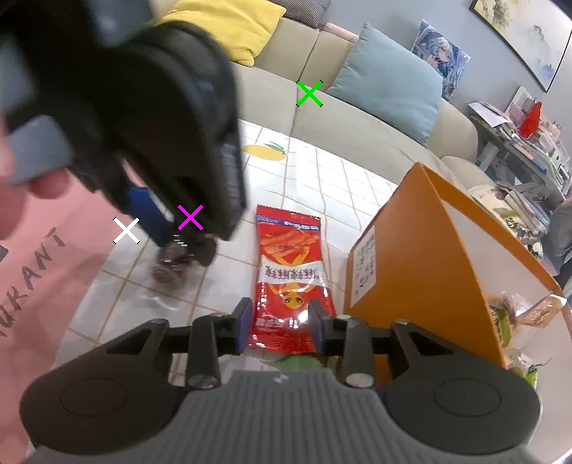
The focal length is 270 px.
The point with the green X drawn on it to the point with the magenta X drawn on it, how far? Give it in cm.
Estimated: 81.0 cm.
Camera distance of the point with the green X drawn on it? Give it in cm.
Maybe 76.7 cm.
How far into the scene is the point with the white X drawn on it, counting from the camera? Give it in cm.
Close to 17.6 cm.
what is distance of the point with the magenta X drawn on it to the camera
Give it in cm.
11.7 cm from the camera.
